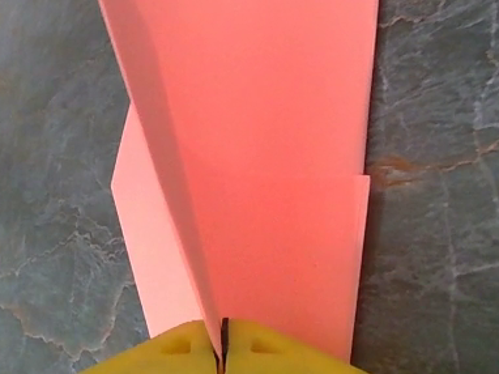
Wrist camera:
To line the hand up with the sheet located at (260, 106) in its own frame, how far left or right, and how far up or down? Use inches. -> right 0.3 in / up 1.3 in
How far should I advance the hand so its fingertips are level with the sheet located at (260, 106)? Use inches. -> about 1.6 in
